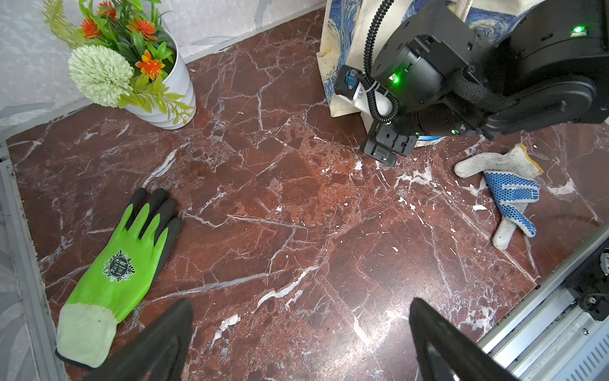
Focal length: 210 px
Input: Looking at this photo, what's the depth of the green glove at (122, 261), in cm?
Output: Roughly 32.9 centimetres
Input: Looking at this photo, what's the depth of the point at (70, 291), in cm?
Output: Roughly 33.0 centimetres
Input: Looking at this photo, what's the depth of the point at (464, 360), in cm?
Output: Roughly 6.4 centimetres
Input: Looking at this photo, what's the depth of the point at (252, 294), in cm?
Output: Roughly 34.6 centimetres
Input: Looking at this photo, what's the depth of the point at (55, 195), in cm?
Output: Roughly 36.8 centimetres
Input: Looking at this photo, what's the depth of the point at (280, 211), in cm?
Output: Roughly 38.5 centimetres
Input: Which one is less deep in the scene, the point at (101, 76) or the point at (341, 31)?
Output: The point at (101, 76)
Input: How far is the green glove at (122, 261) from the point at (70, 291), in cm?
Output: Roughly 9.3 centimetres
